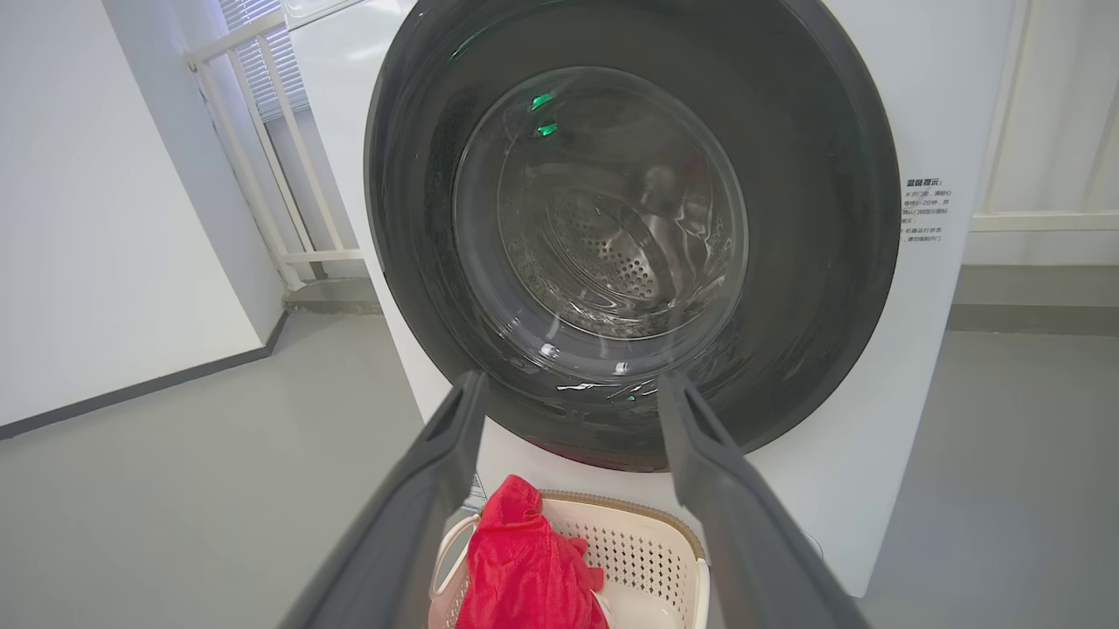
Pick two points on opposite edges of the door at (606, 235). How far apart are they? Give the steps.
Actual span ≈ 45.7 cm
Edge pixels: (374, 235), (899, 235)
Apparent span = 899 - 374 = 525 px
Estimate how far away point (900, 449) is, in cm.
37.4
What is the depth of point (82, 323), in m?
1.295
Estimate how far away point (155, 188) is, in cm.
124.0
